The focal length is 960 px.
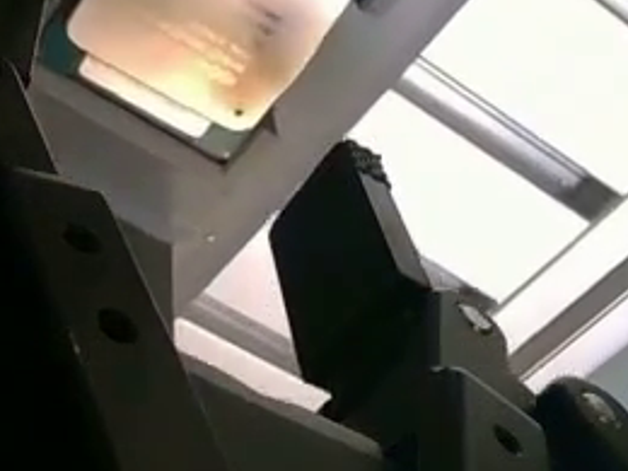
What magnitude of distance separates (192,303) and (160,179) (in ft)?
0.147

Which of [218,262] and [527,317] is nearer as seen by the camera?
[218,262]

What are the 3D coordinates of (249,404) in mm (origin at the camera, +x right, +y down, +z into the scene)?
(-6, 15, 90)

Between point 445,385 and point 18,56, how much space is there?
0.210ft

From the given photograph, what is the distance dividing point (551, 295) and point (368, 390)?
0.471 feet

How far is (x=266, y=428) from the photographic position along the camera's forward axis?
0.291 ft

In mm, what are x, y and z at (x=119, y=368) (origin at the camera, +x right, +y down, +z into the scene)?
(-15, 10, 74)

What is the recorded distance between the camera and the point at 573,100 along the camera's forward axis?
8.65 inches

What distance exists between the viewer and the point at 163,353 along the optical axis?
79mm

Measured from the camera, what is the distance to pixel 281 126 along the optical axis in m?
0.202

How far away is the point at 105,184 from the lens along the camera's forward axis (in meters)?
0.204

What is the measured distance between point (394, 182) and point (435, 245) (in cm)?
2.2

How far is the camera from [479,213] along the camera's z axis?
0.772 ft

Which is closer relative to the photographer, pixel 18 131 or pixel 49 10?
pixel 18 131

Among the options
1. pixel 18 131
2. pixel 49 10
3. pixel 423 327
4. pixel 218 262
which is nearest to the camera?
pixel 18 131

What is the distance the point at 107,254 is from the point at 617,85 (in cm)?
16.2

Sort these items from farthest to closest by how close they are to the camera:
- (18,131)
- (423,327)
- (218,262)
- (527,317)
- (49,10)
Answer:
(527,317)
(218,262)
(49,10)
(423,327)
(18,131)

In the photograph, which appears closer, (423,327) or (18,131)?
(18,131)

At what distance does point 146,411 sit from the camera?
0.072 metres

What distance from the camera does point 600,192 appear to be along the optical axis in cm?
23.8

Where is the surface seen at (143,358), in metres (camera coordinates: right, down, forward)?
(-0.014, 0.010, 0.077)

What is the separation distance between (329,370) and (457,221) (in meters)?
0.111

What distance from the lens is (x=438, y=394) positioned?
10.4cm
